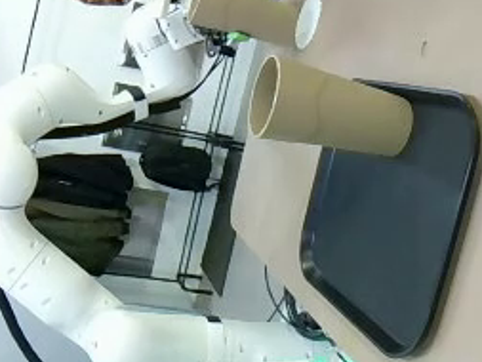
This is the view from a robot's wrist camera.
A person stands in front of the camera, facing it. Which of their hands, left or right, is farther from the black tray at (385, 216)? Right.
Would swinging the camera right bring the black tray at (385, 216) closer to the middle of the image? Yes.
